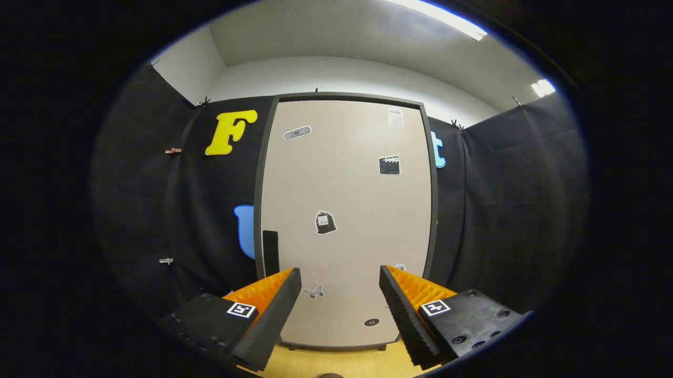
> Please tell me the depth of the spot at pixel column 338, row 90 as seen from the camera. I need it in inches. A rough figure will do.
37 inches.
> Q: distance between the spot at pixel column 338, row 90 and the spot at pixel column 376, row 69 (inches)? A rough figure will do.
20 inches.
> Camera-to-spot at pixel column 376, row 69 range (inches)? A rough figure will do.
40 inches.
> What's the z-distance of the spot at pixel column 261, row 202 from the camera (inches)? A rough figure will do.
13 inches.
